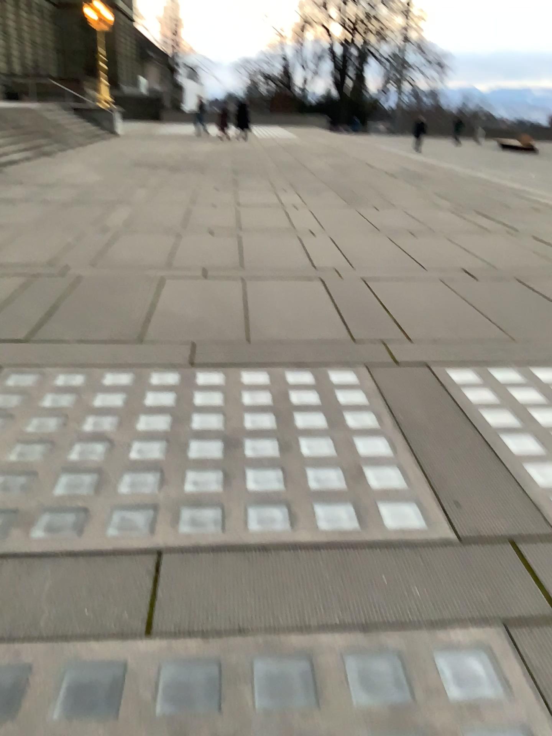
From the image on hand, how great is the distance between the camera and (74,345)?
396 centimetres

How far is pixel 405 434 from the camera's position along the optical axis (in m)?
3.01

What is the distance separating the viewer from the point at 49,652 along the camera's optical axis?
177cm

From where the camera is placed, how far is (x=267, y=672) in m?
1.74

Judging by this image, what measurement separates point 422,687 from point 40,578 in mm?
1268

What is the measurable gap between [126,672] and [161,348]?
2.45 m

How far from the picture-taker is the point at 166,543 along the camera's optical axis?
2205 millimetres

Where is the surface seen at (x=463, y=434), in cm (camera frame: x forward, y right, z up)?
(305, 93, -37)

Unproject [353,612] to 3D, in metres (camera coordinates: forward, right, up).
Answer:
(1.96, 0.25, -0.81)

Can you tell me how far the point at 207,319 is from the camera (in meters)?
4.50

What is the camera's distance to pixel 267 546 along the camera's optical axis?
2.21 m

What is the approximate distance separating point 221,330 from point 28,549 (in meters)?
2.34

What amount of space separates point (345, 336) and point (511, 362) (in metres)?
1.10

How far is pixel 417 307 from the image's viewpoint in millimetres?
4812

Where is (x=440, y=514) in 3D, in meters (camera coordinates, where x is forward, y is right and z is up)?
(2.43, 0.65, -0.61)

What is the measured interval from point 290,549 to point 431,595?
1.65 feet

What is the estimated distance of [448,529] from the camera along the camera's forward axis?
2.35 metres

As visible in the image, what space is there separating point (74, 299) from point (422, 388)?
2802mm
